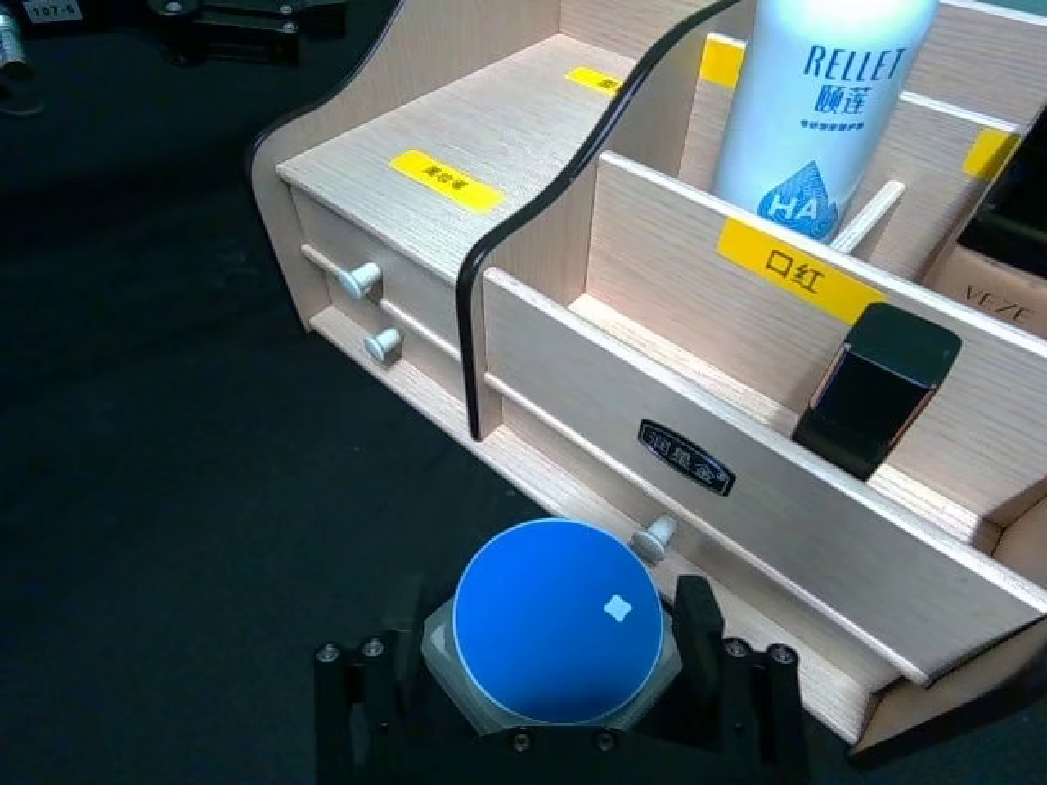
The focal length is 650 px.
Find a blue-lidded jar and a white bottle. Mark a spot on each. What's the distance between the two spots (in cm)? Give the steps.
Blue-lidded jar: pixel (557, 615), depth: about 16.4 cm
White bottle: pixel (818, 107), depth: about 16.9 cm
Offset in the image plane: about 15.0 cm
Depth offset = 16.9 - 16.4 = 0.5 cm
Total distance = sqrt(offset in the image plane^2 + depth offset^2) = sqrt(15.0^2 + 0.5^2) = 15.0 cm
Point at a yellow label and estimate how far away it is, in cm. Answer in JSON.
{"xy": [802, 272], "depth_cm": 18.5}
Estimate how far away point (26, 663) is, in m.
0.211
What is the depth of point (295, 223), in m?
0.267
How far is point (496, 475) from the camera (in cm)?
25.3
